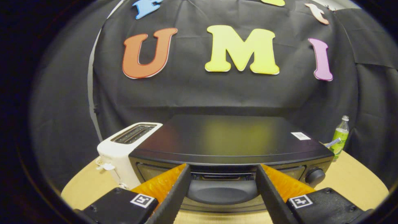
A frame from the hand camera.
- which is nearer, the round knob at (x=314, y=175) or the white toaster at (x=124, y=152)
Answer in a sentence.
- I'd say the round knob.
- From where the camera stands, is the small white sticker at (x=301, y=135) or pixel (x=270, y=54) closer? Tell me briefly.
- Going with the small white sticker at (x=301, y=135).
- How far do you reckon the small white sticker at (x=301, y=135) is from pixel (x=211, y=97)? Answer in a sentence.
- My estimate is 16.2 inches.
